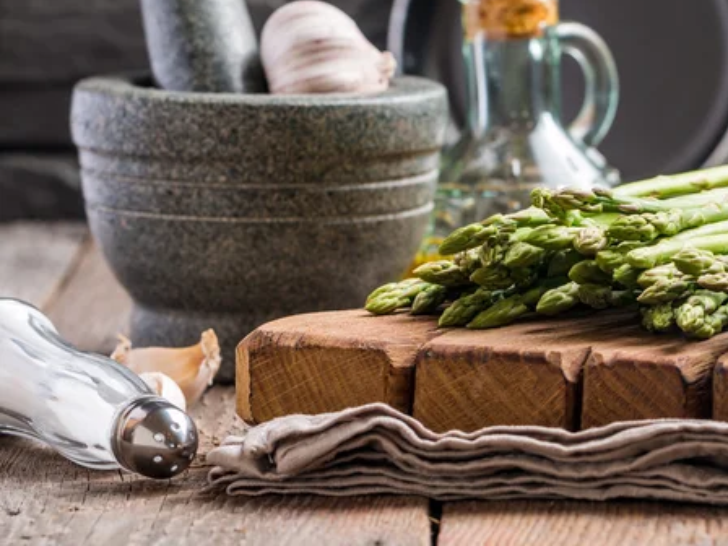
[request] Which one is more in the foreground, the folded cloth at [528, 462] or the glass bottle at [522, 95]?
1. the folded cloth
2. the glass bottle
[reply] 1. the folded cloth
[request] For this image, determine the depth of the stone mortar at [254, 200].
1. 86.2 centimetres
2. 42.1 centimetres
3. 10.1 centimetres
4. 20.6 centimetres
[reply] 1. 86.2 centimetres
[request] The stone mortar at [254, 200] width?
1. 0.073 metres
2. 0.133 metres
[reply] 2. 0.133 metres
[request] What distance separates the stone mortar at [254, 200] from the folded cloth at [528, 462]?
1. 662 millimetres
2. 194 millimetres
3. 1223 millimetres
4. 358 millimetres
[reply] 2. 194 millimetres
